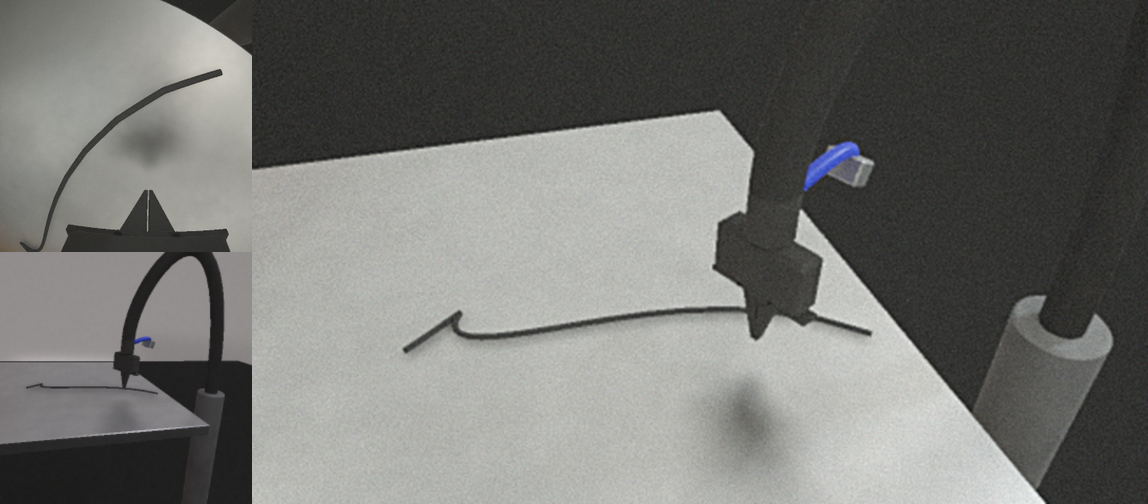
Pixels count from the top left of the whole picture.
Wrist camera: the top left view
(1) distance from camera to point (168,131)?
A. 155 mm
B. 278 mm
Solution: A
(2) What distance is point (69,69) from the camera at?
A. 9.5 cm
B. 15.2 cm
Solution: B
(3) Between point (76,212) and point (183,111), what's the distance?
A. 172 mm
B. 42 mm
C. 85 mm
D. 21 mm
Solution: A
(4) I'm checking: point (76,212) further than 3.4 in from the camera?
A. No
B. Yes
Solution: B
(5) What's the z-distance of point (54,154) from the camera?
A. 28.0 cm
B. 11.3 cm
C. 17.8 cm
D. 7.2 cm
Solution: C
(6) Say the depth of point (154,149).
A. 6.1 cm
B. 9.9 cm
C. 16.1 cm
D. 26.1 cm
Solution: C
